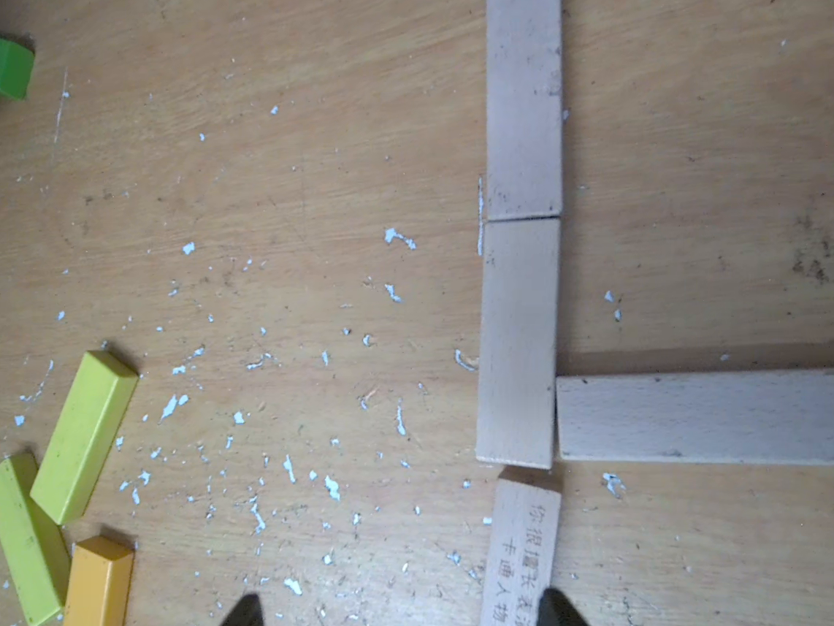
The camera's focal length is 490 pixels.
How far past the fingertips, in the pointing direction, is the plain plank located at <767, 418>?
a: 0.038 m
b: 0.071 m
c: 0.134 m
b
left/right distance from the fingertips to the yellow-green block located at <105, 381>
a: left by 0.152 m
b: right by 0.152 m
a
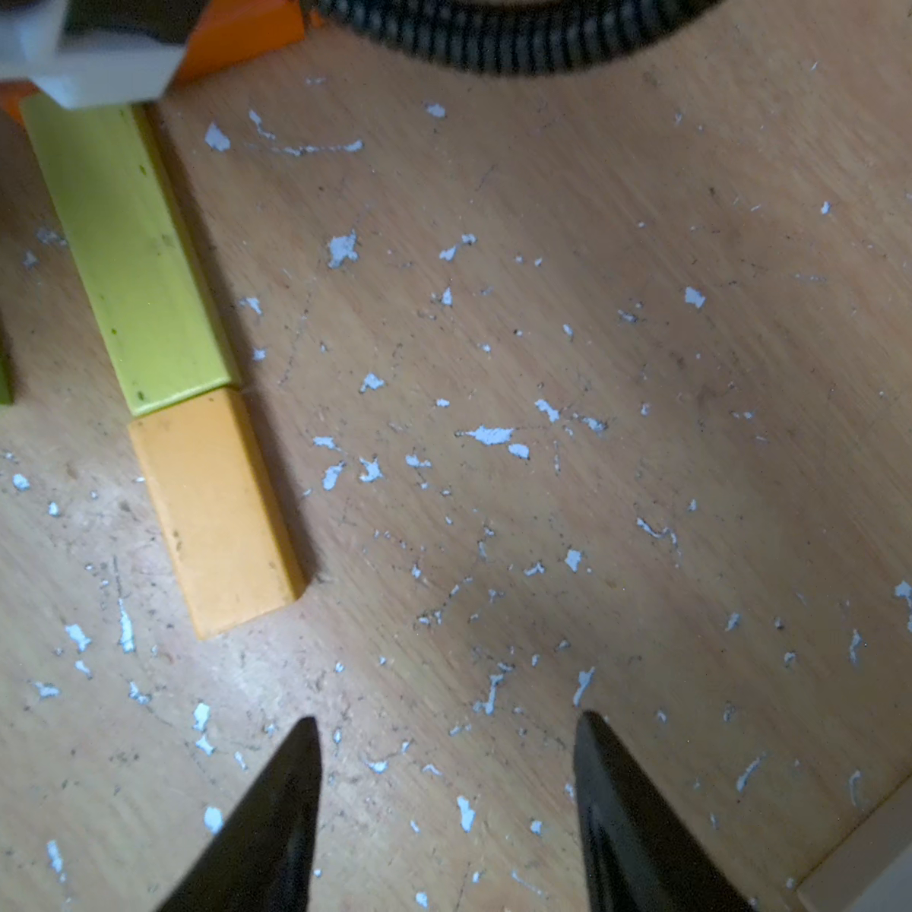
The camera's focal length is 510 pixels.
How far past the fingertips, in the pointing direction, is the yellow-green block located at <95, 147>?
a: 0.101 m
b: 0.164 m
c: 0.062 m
a
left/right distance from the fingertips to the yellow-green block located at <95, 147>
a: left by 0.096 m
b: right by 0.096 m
a
